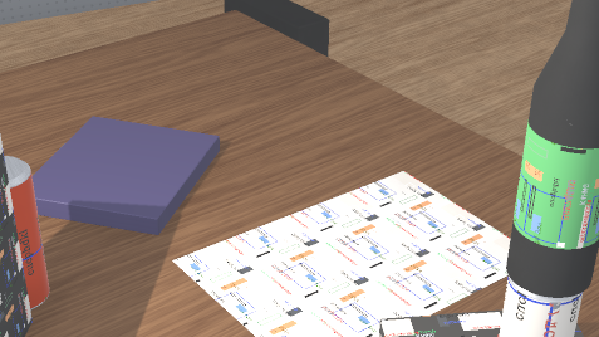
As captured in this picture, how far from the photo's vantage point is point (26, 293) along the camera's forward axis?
884mm

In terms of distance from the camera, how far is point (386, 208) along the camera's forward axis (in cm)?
106.7

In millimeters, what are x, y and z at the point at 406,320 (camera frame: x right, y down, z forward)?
(91, 129, 853)

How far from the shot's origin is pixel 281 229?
1030 mm

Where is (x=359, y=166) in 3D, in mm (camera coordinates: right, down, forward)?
(68, -2, 1142)

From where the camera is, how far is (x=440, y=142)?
119.4cm

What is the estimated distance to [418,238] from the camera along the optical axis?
1.019m

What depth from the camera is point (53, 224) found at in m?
1.034

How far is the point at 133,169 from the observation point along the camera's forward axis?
3.577 ft

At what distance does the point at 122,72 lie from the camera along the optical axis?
1.341 m

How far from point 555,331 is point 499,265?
29.9 cm

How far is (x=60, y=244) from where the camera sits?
39.54 inches

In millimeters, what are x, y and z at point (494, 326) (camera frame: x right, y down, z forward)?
(166, 135, 846)
